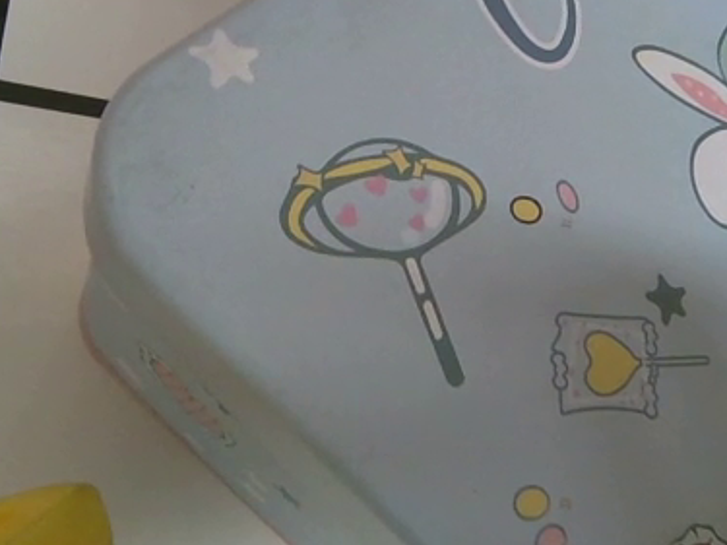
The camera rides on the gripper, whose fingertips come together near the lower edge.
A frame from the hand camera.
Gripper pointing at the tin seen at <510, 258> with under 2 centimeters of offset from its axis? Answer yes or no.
No
